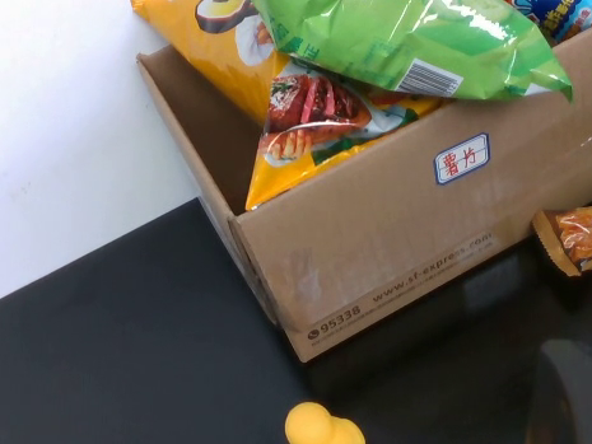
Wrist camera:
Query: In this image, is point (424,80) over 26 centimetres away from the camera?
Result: yes
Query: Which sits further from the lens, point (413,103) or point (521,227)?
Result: point (521,227)
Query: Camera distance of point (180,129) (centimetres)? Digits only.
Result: 50.0
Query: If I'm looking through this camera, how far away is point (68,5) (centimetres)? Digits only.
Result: 53.8
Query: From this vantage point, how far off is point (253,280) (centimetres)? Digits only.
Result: 48.9
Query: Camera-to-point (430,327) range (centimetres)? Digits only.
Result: 52.2
